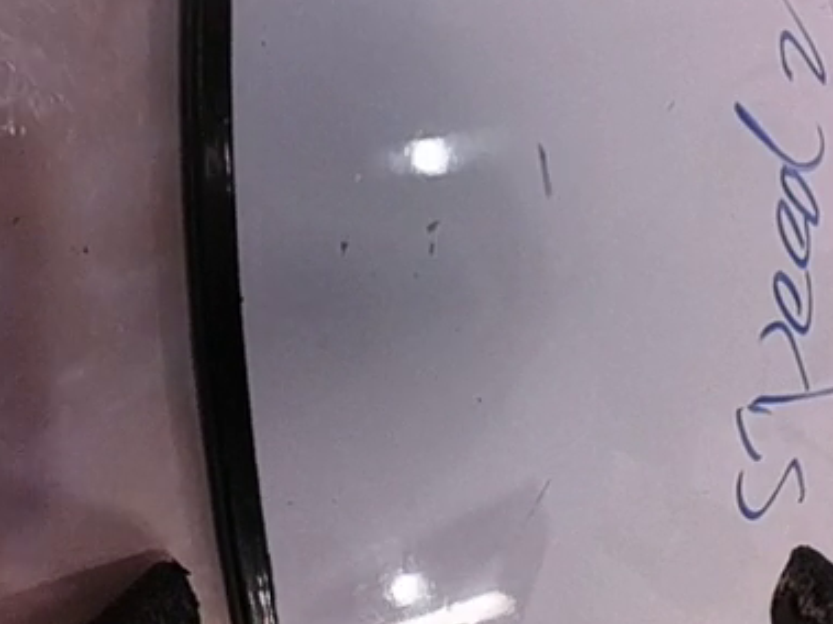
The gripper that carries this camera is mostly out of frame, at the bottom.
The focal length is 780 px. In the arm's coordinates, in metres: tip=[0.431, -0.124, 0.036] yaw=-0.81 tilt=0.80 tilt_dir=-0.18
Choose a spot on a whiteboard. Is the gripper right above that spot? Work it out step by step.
Whiteboard: pixel (592, 163)
Going straight down, the gripper lands at: (381, 543)
Error right in the image ~ 0.048 m
Error up in the image ~ 0.059 m
Image right, in the arm's axes = (cos(yaw), sin(yaw)) = (cos(-0.81), sin(-0.81)) = (0.689, -0.724)
Image up, in the arm's axes = (-sin(yaw), cos(yaw)) = (0.724, 0.689)
Move = error right * image right + error up * image up = 0.048 * (0.689, -0.724) + 0.059 * (0.724, 0.689) = (0.076, 0.006) m
Target = tip + move = (0.431, -0.124) + (0.076, 0.006) = (0.507, -0.118) m
Distance to move = sqrt(0.076**2 + 0.006**2) = 0.076 m
Lined up (within 0.02 m)? 0.076 >= 0.02, so no
